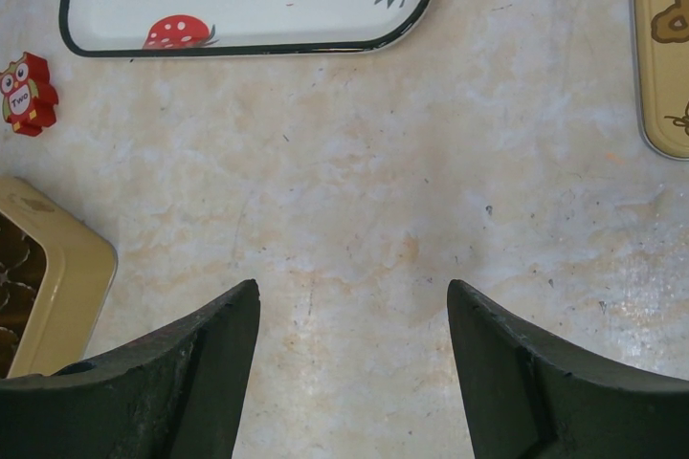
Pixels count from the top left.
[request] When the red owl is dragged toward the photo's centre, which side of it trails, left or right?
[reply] left
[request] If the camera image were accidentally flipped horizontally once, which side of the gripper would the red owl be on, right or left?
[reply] right
